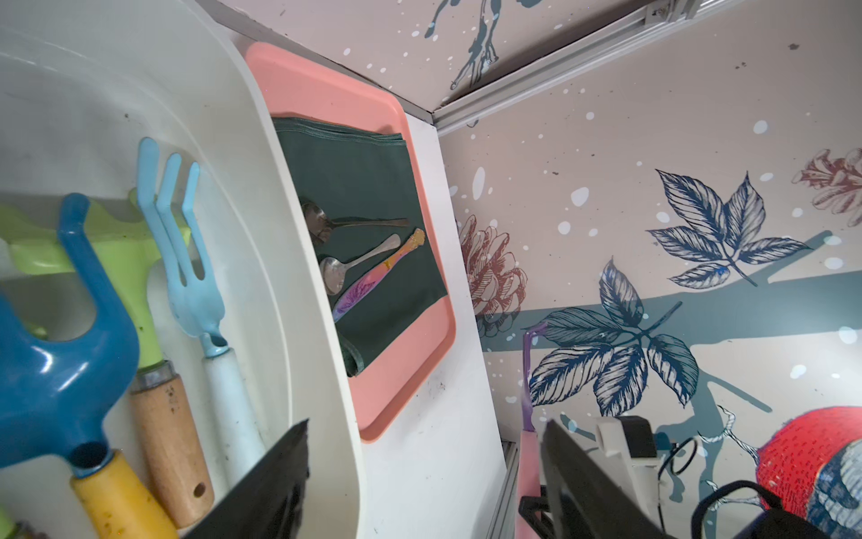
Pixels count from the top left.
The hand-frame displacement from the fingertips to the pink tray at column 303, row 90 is 13.0 cm to the left, 9.6 cm up and 30.2 cm forward.
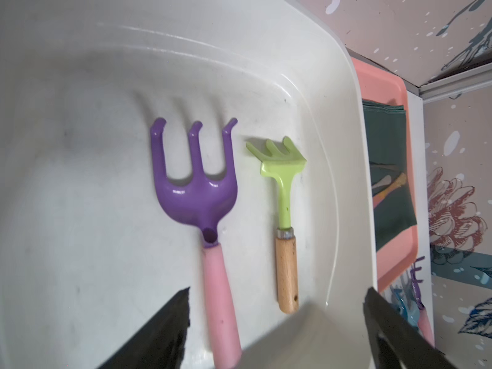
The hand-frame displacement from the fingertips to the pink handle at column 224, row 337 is 4.7 cm to the left, 10.9 cm down and 4.2 cm forward.
